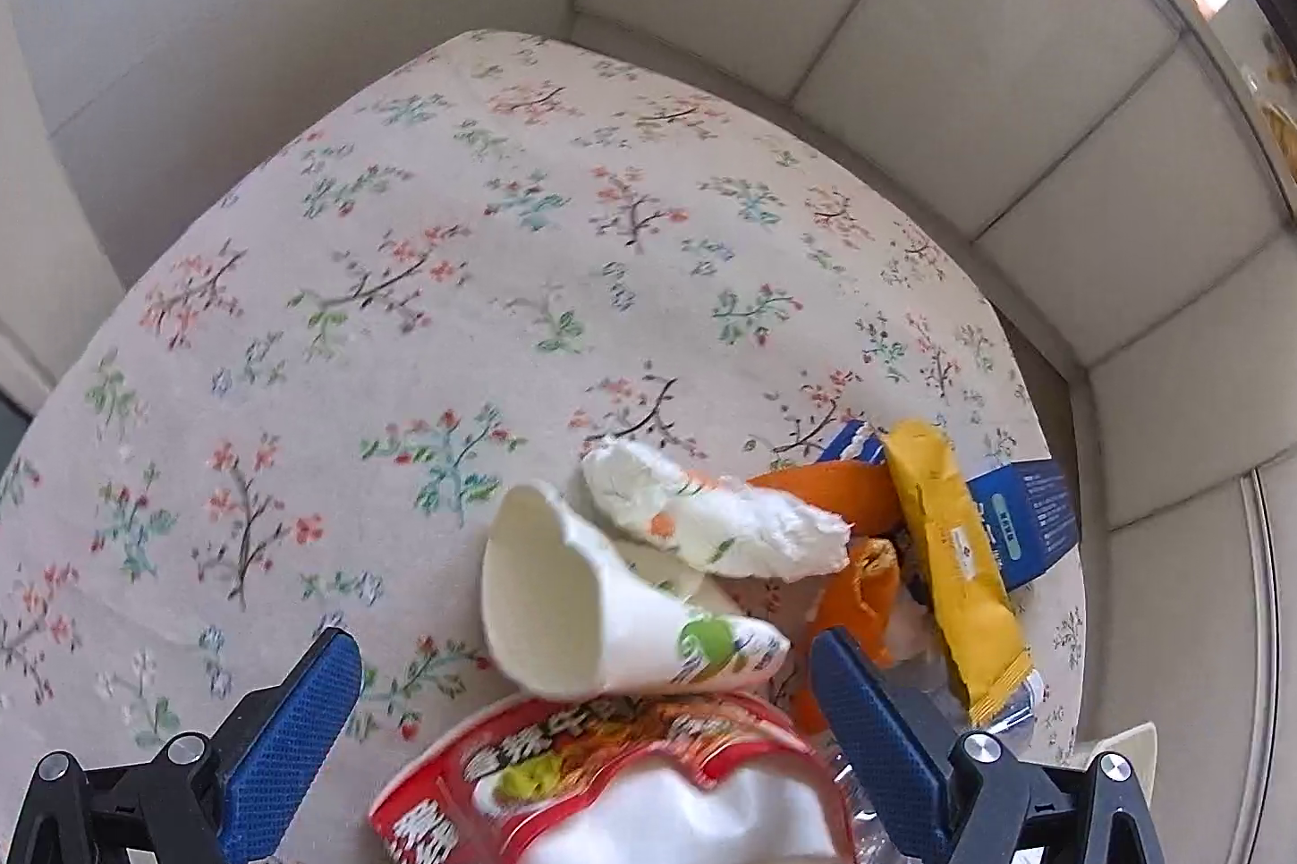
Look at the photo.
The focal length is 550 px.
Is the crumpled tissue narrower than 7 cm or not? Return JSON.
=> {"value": true}
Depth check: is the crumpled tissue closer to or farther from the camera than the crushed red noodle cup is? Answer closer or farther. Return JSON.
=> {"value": "farther"}
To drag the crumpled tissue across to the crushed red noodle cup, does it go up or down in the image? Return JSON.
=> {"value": "down"}
